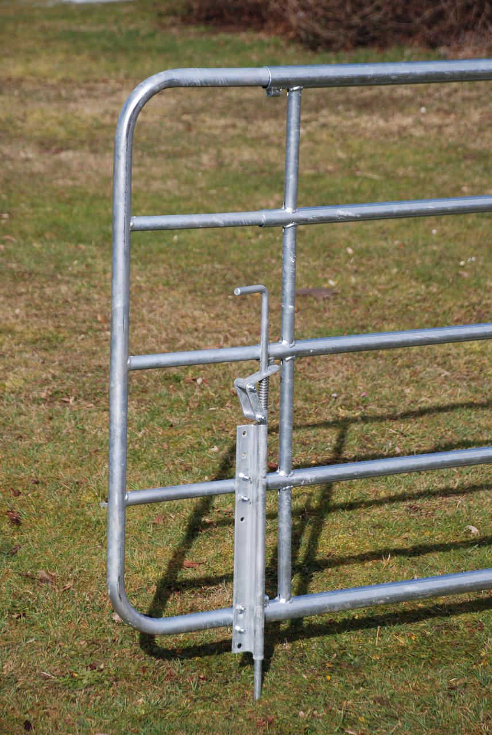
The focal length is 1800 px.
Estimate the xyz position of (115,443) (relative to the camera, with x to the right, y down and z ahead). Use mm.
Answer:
(-365, 212, 5020)

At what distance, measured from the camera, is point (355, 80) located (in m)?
5.04

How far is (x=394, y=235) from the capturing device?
15.3 meters

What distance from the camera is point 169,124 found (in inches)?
898

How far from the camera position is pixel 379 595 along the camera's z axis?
5668 mm

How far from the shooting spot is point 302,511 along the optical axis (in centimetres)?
779

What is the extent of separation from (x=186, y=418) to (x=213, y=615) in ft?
13.1

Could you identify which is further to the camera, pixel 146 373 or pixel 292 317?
pixel 146 373

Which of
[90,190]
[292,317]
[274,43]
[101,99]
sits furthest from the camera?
[274,43]

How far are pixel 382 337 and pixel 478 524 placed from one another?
7.70ft

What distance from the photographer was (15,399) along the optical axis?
9.62m

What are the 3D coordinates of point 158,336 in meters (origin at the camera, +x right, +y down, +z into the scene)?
(-0.55, -0.19, 11.32)

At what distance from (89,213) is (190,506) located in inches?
343

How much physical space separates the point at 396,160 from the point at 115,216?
14986 mm

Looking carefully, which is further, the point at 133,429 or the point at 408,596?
the point at 133,429

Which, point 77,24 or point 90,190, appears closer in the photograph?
point 90,190

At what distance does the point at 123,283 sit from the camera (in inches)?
191

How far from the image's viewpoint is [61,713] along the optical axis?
5562 mm

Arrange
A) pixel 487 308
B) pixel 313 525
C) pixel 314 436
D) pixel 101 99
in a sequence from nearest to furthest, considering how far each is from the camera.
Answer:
1. pixel 313 525
2. pixel 314 436
3. pixel 487 308
4. pixel 101 99

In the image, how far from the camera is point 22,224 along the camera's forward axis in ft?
50.8

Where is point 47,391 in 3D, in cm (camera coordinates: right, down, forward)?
(-108, 13, 983)

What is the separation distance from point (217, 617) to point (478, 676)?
1032mm

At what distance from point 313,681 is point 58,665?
845 millimetres
